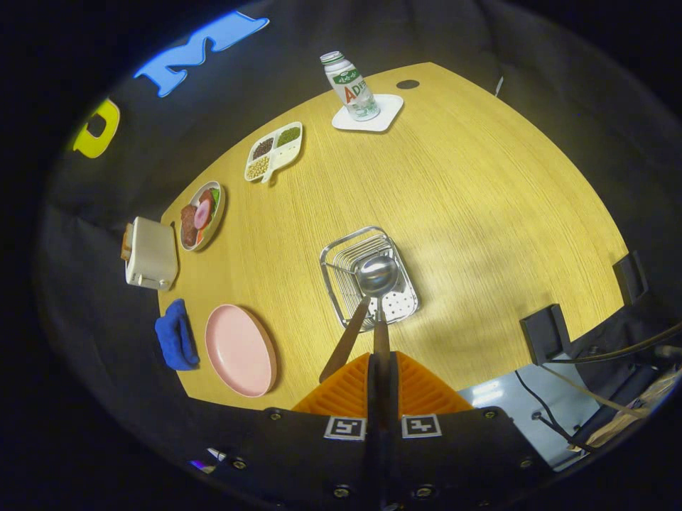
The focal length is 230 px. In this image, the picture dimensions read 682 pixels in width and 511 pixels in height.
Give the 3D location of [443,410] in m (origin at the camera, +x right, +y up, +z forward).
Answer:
(0.038, -0.074, 0.068)

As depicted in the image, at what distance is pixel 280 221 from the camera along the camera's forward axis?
41.6 cm

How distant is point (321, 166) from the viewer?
1.359 feet

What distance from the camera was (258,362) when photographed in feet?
1.161

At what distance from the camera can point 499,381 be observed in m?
0.673

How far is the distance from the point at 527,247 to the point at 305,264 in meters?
0.317

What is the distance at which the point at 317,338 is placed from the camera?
0.319m

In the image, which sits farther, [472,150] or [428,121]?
[428,121]

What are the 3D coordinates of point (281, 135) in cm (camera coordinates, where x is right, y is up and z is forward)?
(-16.6, 34.7, 50.7)

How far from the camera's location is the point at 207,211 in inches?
20.06

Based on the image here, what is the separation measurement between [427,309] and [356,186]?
24.3cm

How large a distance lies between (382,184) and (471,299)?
0.760ft

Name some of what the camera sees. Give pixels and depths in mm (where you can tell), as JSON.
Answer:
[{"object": "light yellow wooden table", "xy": [477, 206], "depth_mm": 263}, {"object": "spoon", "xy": [376, 284]}]

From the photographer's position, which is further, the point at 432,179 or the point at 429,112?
the point at 429,112

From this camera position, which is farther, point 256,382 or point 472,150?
point 256,382

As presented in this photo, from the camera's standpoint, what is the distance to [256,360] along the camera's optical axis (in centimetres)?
35.7

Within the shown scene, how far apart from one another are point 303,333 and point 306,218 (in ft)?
0.698

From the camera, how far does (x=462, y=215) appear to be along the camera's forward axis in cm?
27.0
